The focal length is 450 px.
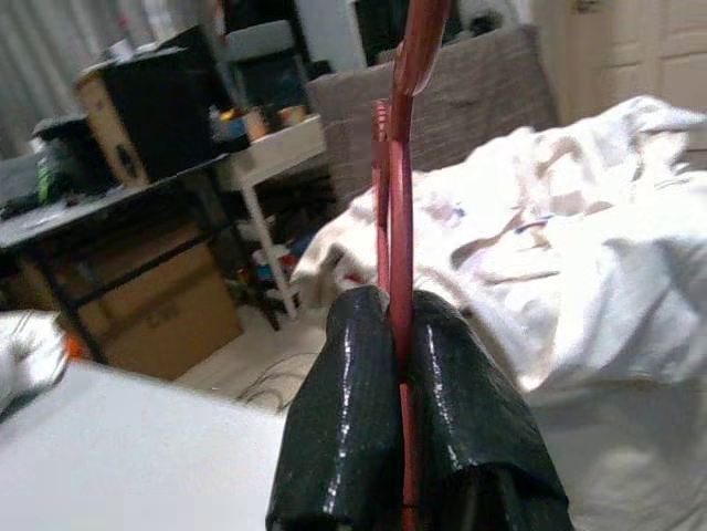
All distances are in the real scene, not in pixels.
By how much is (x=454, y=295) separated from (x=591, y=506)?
237 mm

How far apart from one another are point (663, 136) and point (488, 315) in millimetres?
265

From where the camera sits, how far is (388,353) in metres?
0.07

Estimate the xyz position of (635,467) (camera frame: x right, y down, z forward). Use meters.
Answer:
(0.223, 0.164, 0.363)

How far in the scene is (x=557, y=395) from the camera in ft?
1.14

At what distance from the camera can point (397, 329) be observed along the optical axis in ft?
0.25

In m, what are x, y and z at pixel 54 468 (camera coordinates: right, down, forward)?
(-0.200, 0.133, 0.291)

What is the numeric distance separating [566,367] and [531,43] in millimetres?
606

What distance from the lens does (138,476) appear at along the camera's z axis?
26.6 cm

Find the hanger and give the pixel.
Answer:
(398,166)

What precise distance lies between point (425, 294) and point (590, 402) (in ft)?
1.07

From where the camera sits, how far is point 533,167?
0.51m

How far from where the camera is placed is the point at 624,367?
0.29m

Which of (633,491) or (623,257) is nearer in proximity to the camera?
(623,257)

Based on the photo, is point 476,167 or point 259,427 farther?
point 476,167

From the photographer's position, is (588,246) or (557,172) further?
(557,172)

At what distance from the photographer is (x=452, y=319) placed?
0.249 feet

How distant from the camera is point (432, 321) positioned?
0.07 meters
